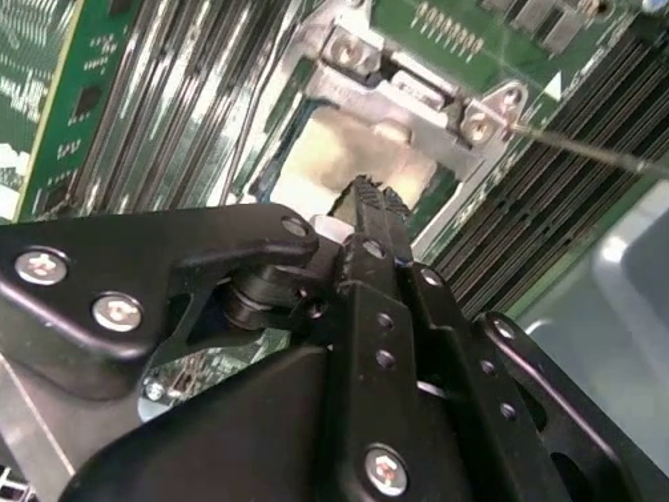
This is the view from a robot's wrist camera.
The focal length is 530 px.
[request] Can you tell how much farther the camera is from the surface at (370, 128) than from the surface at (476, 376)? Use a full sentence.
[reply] With the surface at (476, 376) set to zero depth, the surface at (370, 128) sits at 6.7 centimetres.
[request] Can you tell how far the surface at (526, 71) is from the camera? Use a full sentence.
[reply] The camera sees the surface at (526, 71) at a depth of 15.5 centimetres.
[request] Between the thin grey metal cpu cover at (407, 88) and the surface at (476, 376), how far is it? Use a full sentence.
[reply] The distance of the surface at (476, 376) from the thin grey metal cpu cover at (407, 88) is about 9.2 centimetres.
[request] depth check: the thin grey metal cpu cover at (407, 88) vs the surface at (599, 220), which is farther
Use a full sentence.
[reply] Of the thin grey metal cpu cover at (407, 88) and the surface at (599, 220), the one with the larger depth is the surface at (599, 220).
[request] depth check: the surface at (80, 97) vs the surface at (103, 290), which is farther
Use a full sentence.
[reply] For the surface at (80, 97) versus the surface at (103, 290), the deeper object is the surface at (80, 97).
